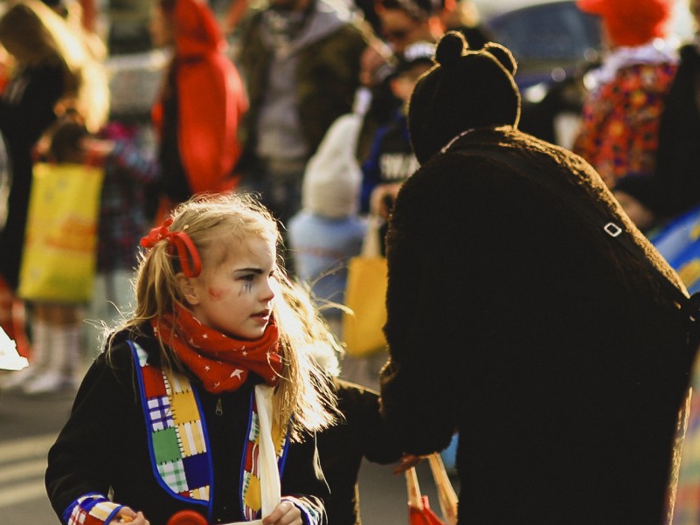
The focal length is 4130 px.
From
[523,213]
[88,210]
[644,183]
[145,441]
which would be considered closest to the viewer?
[145,441]

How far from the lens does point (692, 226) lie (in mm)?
14673

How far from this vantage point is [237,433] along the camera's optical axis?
7295mm

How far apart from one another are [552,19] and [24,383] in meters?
11.0

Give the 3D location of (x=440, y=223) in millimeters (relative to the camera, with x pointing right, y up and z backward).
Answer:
(191, 84, -8794)

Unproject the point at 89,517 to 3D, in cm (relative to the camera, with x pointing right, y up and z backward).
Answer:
(-43, -42, -684)

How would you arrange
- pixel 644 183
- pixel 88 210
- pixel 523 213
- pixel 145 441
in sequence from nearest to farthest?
pixel 145 441 < pixel 523 213 < pixel 644 183 < pixel 88 210

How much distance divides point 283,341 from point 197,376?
0.23 m

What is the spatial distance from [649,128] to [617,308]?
7599 mm

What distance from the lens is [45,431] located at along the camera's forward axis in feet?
63.9

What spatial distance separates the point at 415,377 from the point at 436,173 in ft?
1.46

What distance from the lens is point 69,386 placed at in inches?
850

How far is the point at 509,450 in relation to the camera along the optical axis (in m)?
8.85

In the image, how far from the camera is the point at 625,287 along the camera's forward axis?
873cm

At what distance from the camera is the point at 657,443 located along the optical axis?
29.3 ft

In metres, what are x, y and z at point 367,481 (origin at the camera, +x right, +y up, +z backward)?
(0.07, -0.94, -17.67)

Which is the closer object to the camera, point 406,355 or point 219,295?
point 219,295

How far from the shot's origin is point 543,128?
60.6 feet

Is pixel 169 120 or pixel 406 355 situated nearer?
pixel 406 355

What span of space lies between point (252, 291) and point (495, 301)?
1.60 meters

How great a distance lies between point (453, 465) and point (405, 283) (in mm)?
7170

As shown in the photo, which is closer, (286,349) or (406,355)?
(286,349)

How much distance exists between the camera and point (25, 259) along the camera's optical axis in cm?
2058
